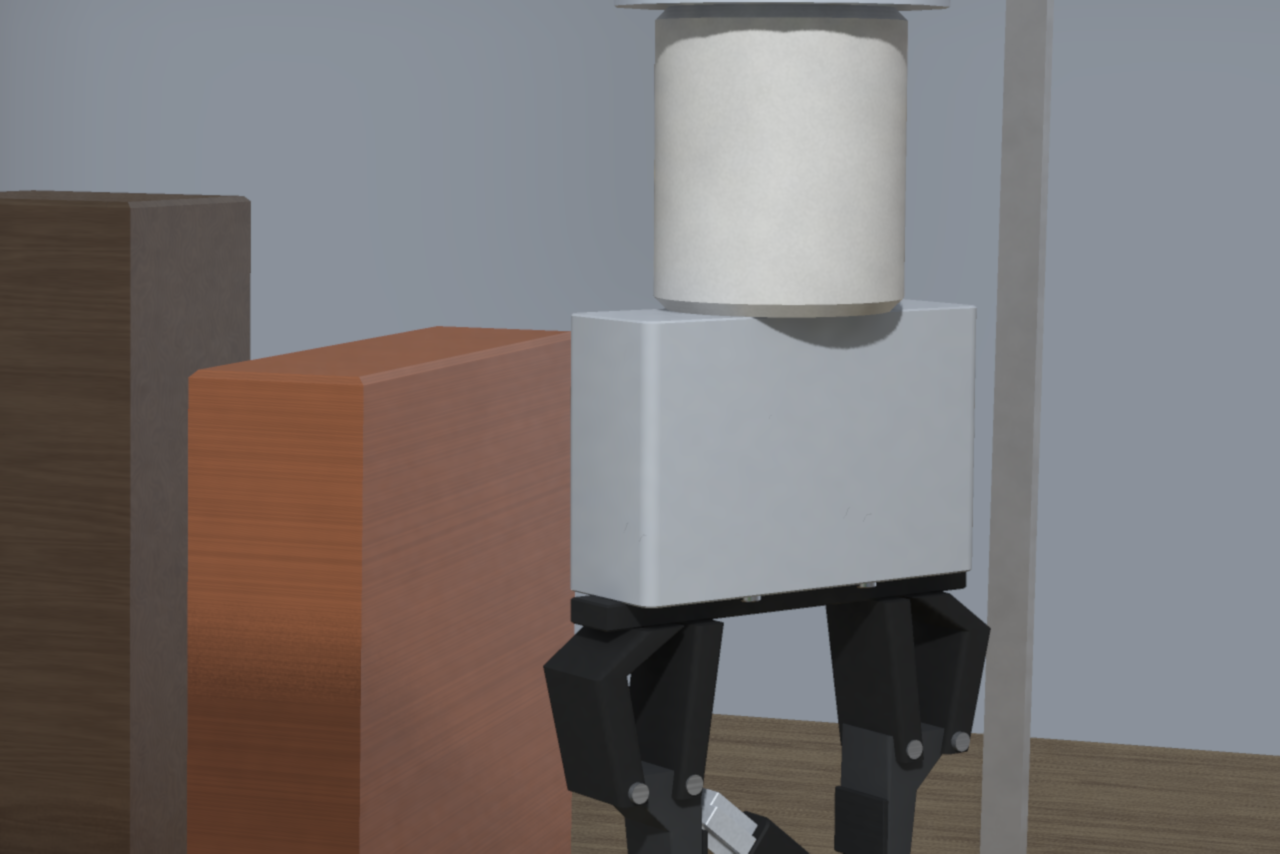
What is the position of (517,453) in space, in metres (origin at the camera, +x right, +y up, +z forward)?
(-0.073, -0.016, 1.804)

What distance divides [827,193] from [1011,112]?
3011 mm

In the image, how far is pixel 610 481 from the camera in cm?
66.6

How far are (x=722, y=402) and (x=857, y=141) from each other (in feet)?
0.212

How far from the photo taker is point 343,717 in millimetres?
1575

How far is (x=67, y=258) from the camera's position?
2038 mm

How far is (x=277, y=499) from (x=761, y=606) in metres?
0.912

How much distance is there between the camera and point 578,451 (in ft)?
2.217

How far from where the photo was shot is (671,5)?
2.214 ft

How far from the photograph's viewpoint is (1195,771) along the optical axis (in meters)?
4.626

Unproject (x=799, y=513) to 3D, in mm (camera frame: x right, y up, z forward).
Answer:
(36, -19, 680)

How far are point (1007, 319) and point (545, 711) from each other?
6.124 feet

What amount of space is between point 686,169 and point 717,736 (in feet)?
13.744

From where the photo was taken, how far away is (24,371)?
2.055m

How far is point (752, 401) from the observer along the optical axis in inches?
26.36

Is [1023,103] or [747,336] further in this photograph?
[1023,103]

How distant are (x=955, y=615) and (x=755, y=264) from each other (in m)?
0.109

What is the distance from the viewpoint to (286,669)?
1581 millimetres

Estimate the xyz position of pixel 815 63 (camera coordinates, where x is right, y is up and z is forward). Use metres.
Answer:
(0.038, 0.079, 0.658)

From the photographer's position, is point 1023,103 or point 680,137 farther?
point 1023,103
